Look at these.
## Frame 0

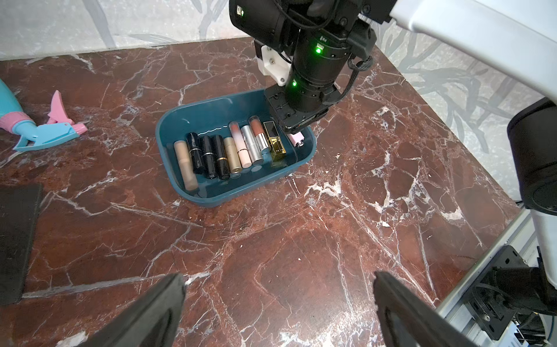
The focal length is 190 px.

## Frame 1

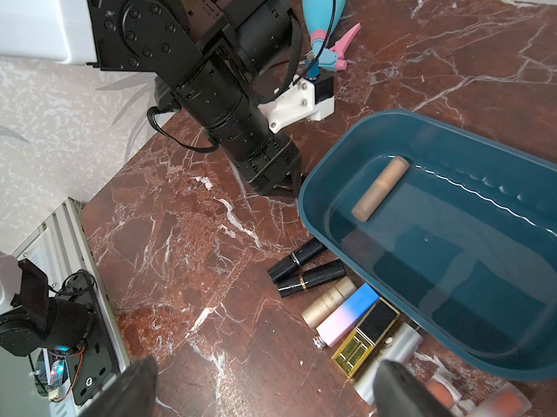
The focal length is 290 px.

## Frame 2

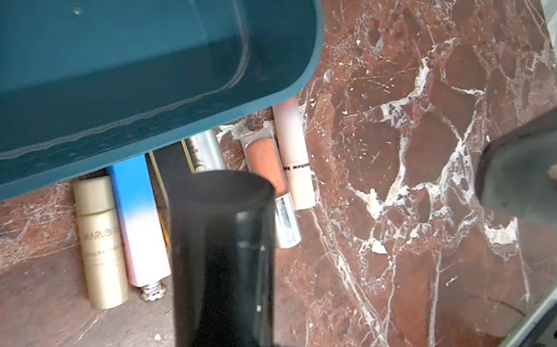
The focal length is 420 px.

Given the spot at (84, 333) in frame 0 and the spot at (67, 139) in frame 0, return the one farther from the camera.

The spot at (67, 139) in frame 0.

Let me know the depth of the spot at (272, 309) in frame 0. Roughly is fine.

Around 11 inches.

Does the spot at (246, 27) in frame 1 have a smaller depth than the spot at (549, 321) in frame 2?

Yes.

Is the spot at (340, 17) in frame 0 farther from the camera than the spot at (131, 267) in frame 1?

No.

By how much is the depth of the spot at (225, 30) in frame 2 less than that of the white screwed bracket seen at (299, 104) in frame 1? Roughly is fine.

2 inches.

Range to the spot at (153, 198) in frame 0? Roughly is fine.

Around 12 inches.

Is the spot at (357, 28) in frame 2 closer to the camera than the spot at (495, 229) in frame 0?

Yes.

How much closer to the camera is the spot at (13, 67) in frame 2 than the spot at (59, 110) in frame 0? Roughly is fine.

4 inches.

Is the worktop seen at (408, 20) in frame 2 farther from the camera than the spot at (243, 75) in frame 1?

Yes.

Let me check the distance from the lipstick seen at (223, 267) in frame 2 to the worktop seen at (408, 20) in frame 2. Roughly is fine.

Around 15 inches.

